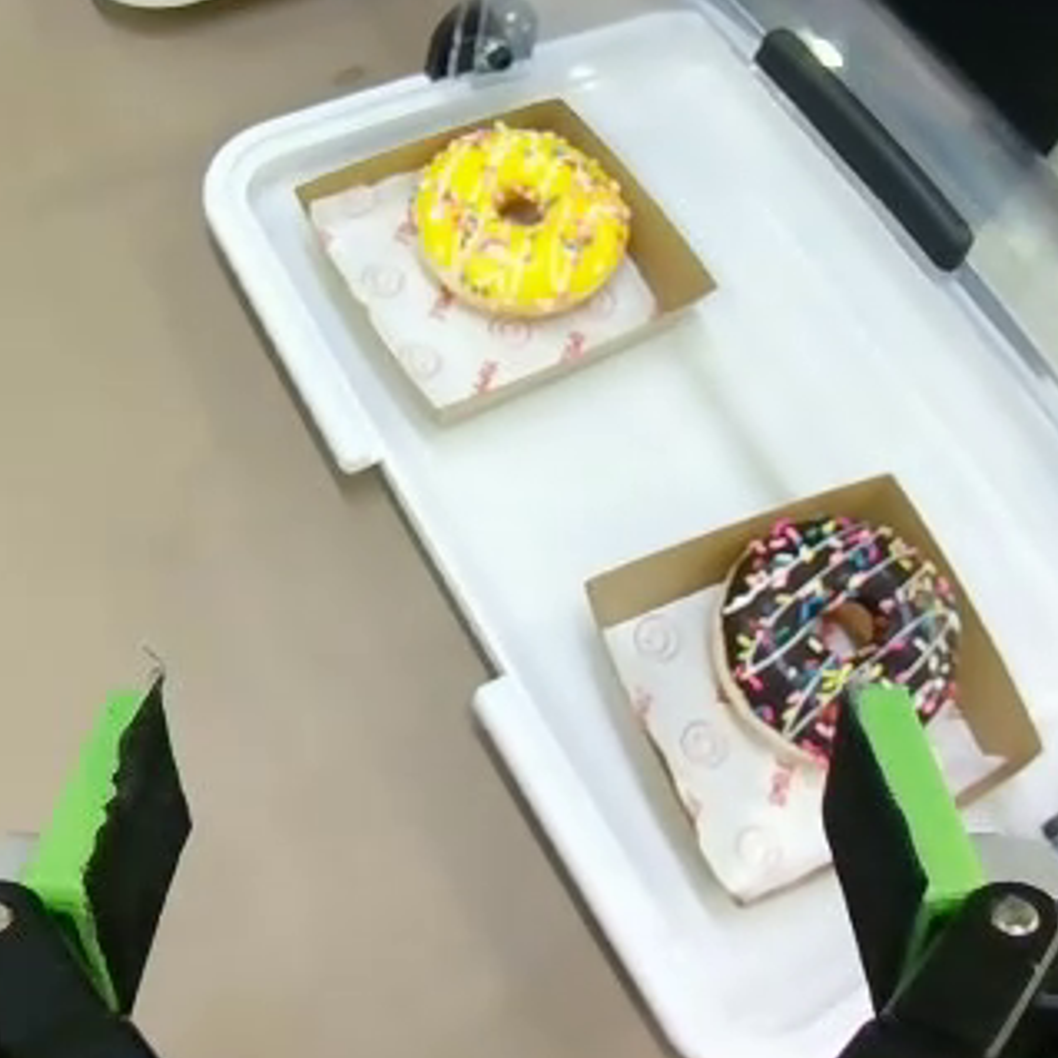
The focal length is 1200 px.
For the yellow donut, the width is 93 mm.
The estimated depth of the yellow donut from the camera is 537 mm.
